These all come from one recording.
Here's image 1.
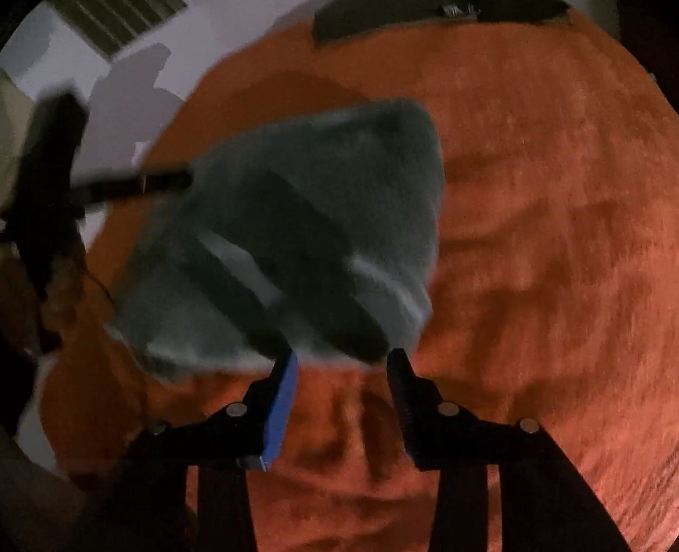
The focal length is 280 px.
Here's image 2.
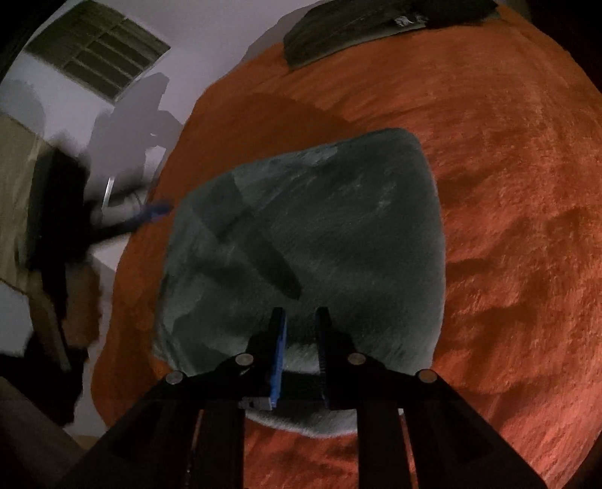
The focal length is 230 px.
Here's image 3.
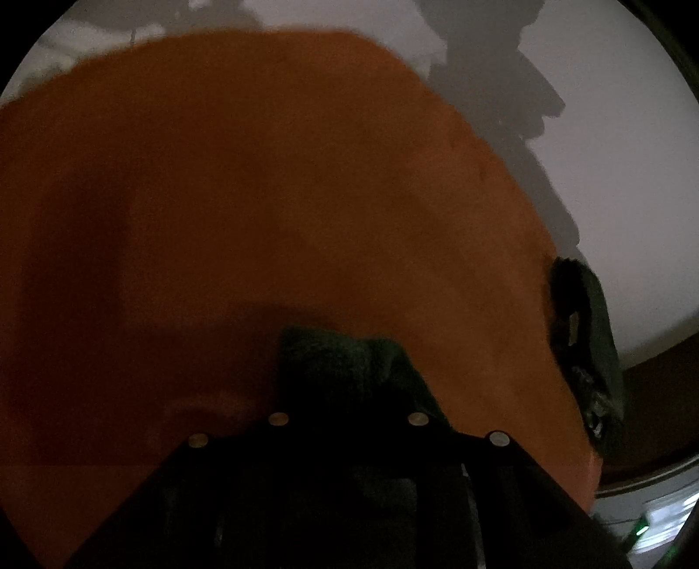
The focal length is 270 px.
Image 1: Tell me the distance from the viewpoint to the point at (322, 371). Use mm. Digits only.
157
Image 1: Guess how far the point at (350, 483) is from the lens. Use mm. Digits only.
123
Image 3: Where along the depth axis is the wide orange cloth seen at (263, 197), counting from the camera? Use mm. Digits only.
194
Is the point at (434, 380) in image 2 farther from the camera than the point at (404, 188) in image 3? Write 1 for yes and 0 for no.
0
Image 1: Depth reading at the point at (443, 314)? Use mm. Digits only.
142
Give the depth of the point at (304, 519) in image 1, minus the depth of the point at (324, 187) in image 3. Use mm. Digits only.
-112
